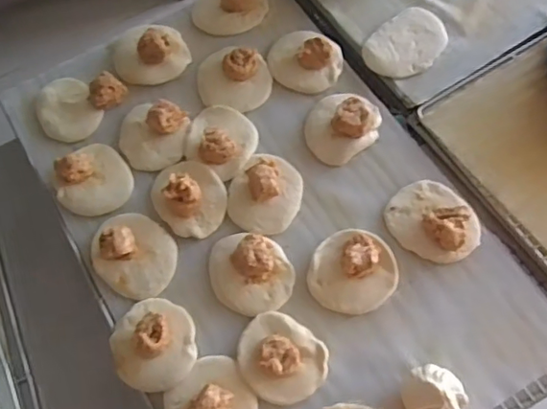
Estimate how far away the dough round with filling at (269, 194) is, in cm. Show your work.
Endpoints: (265, 153), (265, 235)
Real size ≈ 9.0 cm
Apparent size = 235 - 153 = 82 px
Focal length ≈ 570 px
Depth = focal length * real size / apparent size = 570 * 9.0 / 82 = 62.6 cm
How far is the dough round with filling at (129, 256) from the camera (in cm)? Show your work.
Endpoints: (134, 212), (134, 300)
Real size ≈ 9.3 cm
Apparent size = 300 - 212 = 88 px
Depth = focal length * real size / apparent size = 570 * 9.3 / 88 = 60.2 cm
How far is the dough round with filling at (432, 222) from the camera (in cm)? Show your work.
Endpoints: (399, 189), (467, 256)
Real size ≈ 10.1 cm
Apparent size = sqrt((467 - 399)^2 + (256 - 189)^2) = 95 px
Depth = focal length * real size / apparent size = 570 * 10.1 / 95 = 60.6 cm
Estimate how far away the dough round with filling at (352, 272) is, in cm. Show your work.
Endpoints: (307, 272), (399, 271)
Real size ≈ 9.4 cm
Apparent size = sqrt((399 - 307)^2 + (272 - 271)^2) = 92 px
Depth = focal length * real size / apparent size = 570 * 9.4 / 92 = 58.2 cm
